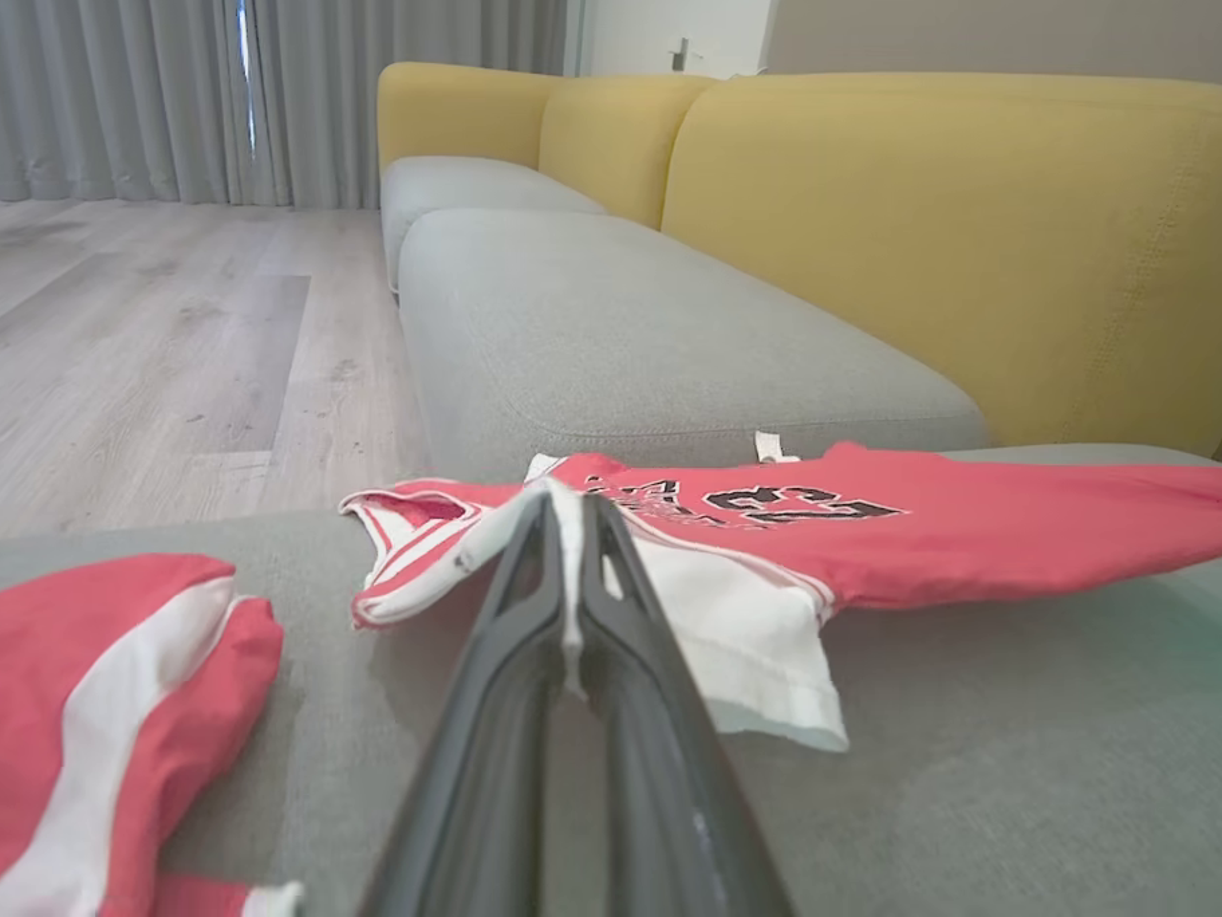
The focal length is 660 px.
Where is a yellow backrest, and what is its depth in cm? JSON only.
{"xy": [1064, 228], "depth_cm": 67.5}
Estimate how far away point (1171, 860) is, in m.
0.21
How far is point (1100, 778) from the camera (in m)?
0.23
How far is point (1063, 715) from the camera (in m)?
0.26
